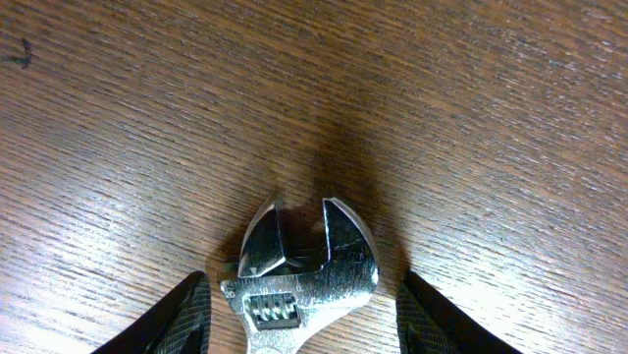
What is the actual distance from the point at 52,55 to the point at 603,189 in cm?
14.5

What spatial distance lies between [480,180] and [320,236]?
4.6 cm

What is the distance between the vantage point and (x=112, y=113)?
0.083 metres

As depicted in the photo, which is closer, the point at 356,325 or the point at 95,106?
the point at 95,106

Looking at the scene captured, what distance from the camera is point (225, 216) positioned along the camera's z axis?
0.092m

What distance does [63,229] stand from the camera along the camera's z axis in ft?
0.316

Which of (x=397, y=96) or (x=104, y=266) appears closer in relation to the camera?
(x=397, y=96)

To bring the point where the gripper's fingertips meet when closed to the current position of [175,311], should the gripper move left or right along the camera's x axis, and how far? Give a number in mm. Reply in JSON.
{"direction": "left", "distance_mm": 30}

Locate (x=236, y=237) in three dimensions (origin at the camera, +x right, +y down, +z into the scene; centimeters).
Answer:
(-2.3, 1.8, 9.4)

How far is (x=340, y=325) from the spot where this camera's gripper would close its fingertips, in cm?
2.0

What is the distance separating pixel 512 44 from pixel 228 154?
74 mm

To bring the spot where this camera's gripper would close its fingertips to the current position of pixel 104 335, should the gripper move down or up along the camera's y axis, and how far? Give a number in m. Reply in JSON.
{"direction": "down", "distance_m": 0.022}

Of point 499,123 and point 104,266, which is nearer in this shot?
point 499,123

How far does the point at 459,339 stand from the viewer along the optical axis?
61 mm

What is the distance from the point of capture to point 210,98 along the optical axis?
0.080 metres

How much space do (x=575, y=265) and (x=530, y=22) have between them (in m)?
0.070

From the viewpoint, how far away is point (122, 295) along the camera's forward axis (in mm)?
104

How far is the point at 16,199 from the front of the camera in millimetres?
93

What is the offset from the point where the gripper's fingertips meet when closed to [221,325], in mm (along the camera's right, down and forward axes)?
(-31, 16, 12)

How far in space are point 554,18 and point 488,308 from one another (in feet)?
0.267

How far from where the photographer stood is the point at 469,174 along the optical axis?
0.083m

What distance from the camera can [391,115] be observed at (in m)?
0.079

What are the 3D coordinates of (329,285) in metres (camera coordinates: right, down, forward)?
(0.004, 0.028, 0.083)

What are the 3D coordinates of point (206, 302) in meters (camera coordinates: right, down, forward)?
(-0.026, 0.029, 0.075)

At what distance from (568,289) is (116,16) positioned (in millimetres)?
144
